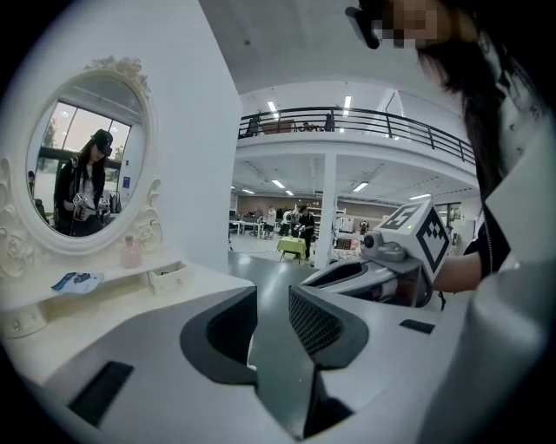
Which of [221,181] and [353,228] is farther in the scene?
[353,228]

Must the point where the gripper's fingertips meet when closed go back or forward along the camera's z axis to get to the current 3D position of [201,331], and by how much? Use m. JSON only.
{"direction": "back", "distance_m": 0.061}

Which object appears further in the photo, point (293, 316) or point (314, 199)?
point (314, 199)

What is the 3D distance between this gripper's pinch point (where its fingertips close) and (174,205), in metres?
0.66

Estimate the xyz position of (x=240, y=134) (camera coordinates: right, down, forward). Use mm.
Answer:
(-979, -2352, 3113)

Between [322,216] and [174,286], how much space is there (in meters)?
2.43

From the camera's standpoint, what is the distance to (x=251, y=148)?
293.0 cm

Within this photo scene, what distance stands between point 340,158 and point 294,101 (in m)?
3.10

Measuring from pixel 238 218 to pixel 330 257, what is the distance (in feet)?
15.43

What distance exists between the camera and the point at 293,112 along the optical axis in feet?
9.23

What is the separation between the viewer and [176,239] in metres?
0.56

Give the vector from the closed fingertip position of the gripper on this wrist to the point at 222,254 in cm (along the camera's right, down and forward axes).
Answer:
(-42.8, 20.8, 86.1)

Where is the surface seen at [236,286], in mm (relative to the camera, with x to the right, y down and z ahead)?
(-158, 262, 481)

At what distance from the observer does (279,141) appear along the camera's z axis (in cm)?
261.5

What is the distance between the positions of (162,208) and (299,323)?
25.84 inches

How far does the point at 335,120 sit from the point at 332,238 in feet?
8.91

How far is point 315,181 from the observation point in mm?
4461

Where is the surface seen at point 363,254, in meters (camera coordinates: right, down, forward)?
(0.120, 0.046, 0.158)

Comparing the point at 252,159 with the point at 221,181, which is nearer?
the point at 221,181

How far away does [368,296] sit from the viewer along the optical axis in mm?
101

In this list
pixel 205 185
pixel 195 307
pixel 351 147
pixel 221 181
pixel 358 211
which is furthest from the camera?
pixel 358 211

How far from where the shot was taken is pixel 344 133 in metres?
2.17

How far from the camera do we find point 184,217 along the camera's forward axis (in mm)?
598

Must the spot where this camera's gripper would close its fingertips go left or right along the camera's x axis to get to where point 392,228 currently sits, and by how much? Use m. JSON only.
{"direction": "right", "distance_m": 0.134}

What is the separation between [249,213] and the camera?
6371 mm

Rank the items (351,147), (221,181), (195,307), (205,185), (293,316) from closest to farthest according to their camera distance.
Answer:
(195,307), (293,316), (205,185), (221,181), (351,147)

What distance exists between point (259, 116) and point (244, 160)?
53.17 inches
